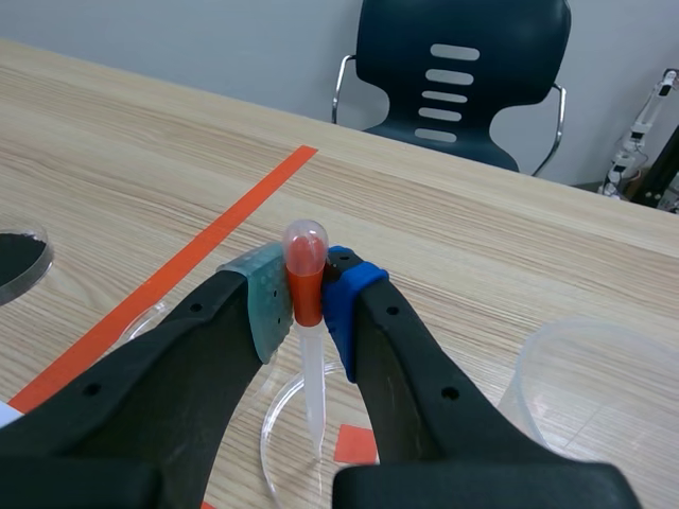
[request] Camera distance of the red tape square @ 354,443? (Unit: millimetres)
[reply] About 214 millimetres.
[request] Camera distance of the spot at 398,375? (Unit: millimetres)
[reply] About 72 millimetres.
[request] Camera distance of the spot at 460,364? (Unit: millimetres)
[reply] About 256 millimetres.
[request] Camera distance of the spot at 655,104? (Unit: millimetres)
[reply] About 1325 millimetres.
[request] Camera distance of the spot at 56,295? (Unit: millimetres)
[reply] About 270 millimetres.
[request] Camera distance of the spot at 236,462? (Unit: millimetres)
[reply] About 204 millimetres.
